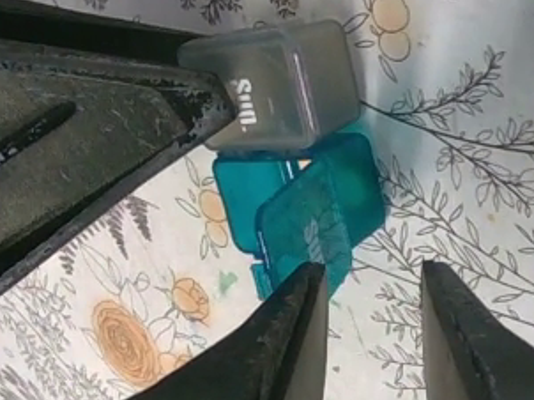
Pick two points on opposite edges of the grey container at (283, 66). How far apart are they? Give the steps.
Actual size ≈ 3.0 cm
Edges: (259, 28), (284, 153)
Size in the image = sqrt((284 - 259)^2 + (153 - 28)^2) = 127 px
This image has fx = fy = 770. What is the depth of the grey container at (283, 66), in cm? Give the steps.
Distance from the camera = focal length * actual size / size in the image = 770 * 3.0 / 127 = 18.2 cm
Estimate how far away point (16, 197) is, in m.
0.179
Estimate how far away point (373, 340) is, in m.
0.221
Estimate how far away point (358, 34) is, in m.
0.185
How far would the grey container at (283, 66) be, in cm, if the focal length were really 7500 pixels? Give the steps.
Distance from the camera = focal length * actual size / size in the image = 7500 * 3.0 / 127 = 177.2 cm
